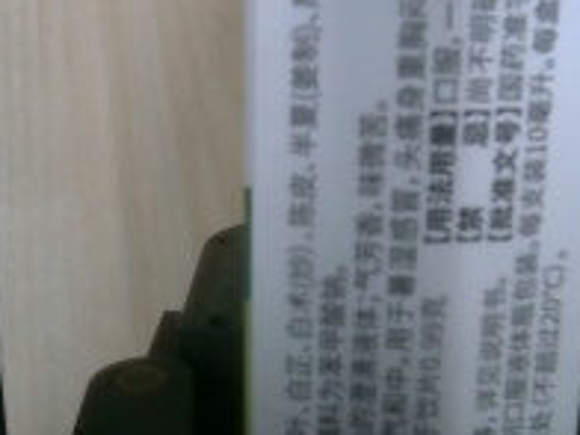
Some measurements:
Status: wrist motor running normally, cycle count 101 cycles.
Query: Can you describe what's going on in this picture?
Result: A pale printed package covered in rows of Chinese text fills the right side of the view, with the writing turned sideways. To its left is a light wood-grain surface, and a dark, rounded mechanical part sits near the bottom. The picture is rather blurry.
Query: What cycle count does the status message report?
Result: 101 cycles
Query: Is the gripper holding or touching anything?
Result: The dark part that looks like a gripper finger is right beside the printed package, but it isn't clear whether it is gripping it.
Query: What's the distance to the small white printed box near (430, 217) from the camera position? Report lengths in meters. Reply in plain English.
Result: The camera is 0.061 m from the small white printed box near (430, 217).
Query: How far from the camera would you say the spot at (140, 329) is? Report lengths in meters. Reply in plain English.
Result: Approximately 0.161 m.
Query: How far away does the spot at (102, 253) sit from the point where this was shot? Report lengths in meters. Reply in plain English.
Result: The depth is 0.157 m.
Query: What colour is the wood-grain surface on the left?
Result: Light tan
